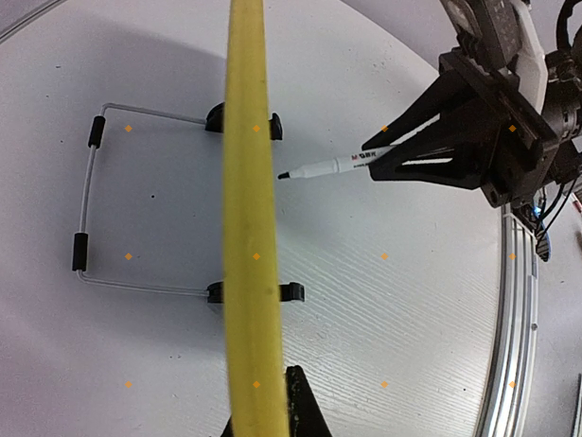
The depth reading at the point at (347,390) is 25 cm.
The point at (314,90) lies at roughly 37 cm from the camera.
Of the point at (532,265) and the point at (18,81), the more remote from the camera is the point at (532,265).
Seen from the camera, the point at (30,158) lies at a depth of 20 cm.
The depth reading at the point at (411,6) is 49 cm.
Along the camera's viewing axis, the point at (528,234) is 45 cm out.
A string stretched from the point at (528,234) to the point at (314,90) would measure 43 cm.
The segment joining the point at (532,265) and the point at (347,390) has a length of 39 cm.
